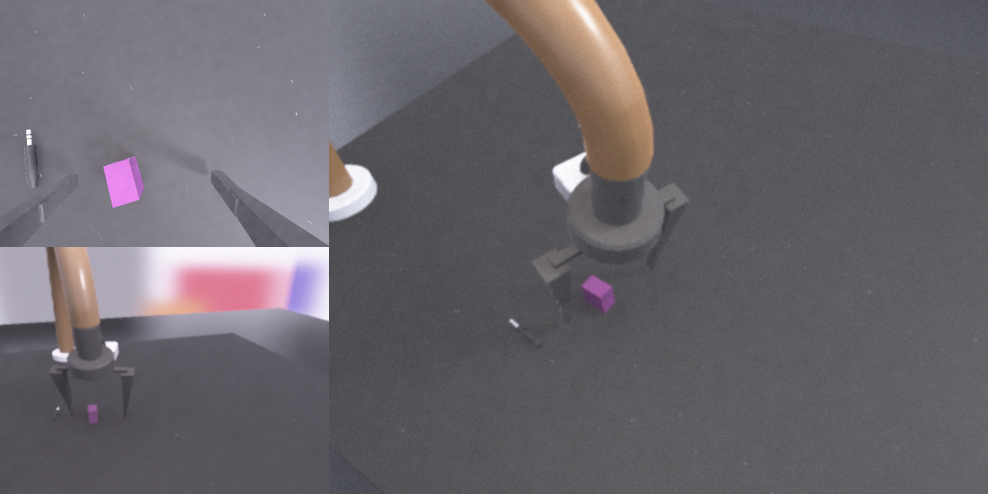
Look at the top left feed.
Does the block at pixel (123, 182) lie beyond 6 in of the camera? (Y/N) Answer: N
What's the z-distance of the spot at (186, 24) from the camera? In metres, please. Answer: roughly 0.146 m
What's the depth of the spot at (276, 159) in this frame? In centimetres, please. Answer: roughly 13.0 cm
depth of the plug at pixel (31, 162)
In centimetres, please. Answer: roughly 11.7 cm
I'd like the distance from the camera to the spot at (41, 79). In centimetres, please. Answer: roughly 13.4 cm
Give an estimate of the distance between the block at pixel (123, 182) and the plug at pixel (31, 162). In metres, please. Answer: roughly 0.084 m
